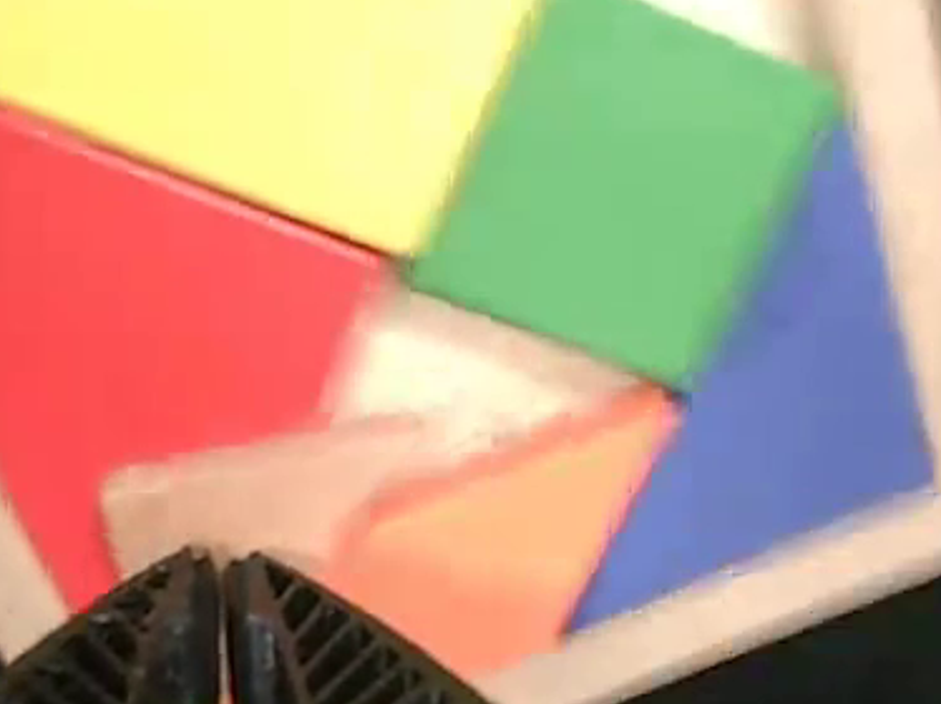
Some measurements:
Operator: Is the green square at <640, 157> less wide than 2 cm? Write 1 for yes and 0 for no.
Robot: 0
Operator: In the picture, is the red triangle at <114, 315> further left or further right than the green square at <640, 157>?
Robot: left
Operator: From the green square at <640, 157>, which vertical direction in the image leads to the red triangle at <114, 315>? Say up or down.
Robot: down
